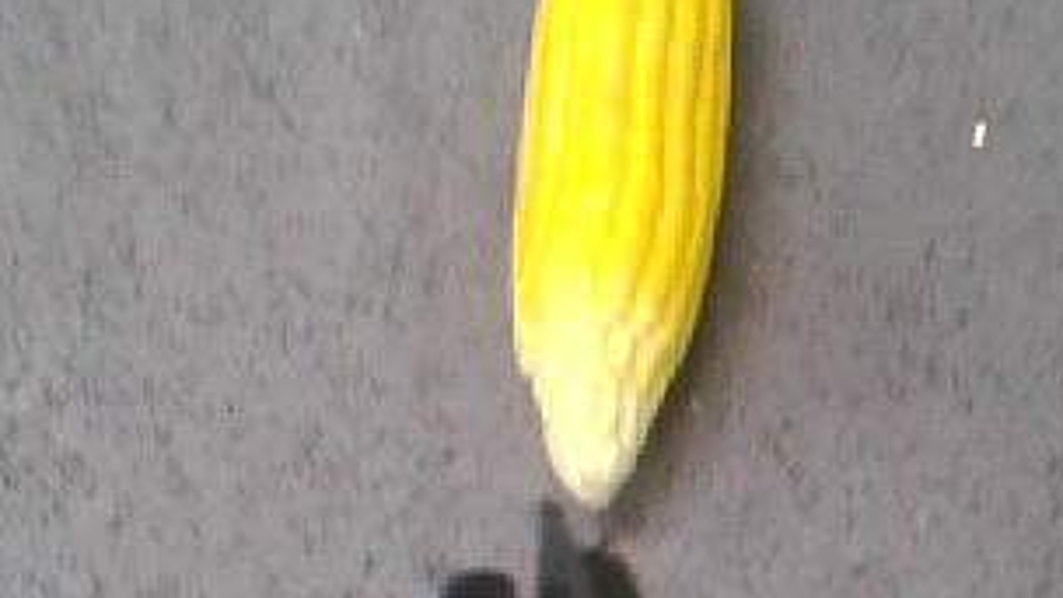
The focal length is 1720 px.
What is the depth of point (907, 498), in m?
0.361
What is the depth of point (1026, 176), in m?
0.429
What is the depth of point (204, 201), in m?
0.424
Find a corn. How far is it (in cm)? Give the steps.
Position in the image: (620, 145)
Endpoints: (520, 176), (718, 193)
Apparent size = √((718 - 520)² + (193 - 176)²) = 199 px
Actual size ≈ 4.4 cm
Distance = focal length · actual size / apparent size = 1720 · 4.4 / 199 = 38.0 cm
